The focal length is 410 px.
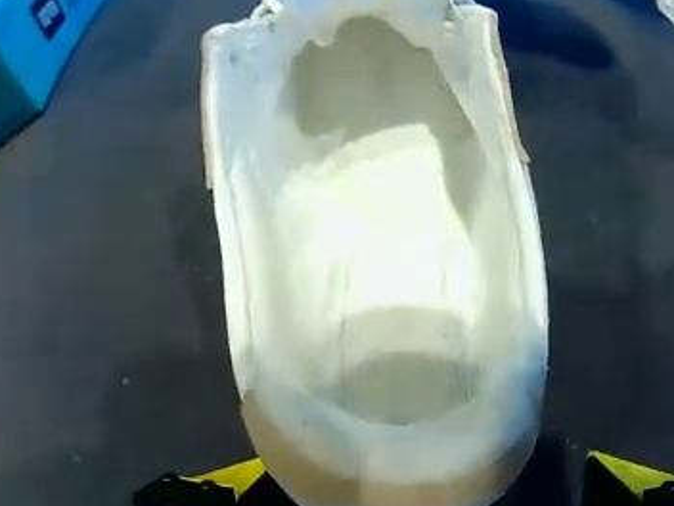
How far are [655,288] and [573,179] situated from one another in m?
0.076

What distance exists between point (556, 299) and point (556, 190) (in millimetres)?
63

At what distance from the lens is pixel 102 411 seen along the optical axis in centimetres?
18.3

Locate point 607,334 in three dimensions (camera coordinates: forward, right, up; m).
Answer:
(0.156, 0.125, -0.036)

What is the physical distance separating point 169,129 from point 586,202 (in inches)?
10.49

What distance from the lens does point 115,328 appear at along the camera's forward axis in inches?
7.91

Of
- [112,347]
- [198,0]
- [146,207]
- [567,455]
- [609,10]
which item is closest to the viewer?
[567,455]

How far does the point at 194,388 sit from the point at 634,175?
0.875 ft

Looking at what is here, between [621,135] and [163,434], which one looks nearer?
[163,434]

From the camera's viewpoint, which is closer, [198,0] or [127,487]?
[127,487]

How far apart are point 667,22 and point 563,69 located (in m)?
0.200

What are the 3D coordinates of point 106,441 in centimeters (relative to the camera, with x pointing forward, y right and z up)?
(17.6, -13.2, -9.2)

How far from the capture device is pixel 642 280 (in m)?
0.163

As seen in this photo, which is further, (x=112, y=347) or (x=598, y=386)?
(x=112, y=347)

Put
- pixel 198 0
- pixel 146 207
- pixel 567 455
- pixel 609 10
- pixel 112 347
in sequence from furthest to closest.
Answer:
pixel 198 0, pixel 609 10, pixel 146 207, pixel 112 347, pixel 567 455

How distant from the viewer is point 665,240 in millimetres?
169

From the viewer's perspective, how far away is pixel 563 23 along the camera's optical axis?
257 millimetres

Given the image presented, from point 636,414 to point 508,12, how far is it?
1.001 ft

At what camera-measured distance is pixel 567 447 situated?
139 millimetres

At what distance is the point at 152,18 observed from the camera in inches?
13.86

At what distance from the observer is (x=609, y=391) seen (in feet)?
0.475

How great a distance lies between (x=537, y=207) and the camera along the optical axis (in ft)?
0.620

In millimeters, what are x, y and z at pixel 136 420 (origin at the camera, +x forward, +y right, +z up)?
(178, -108, -79)
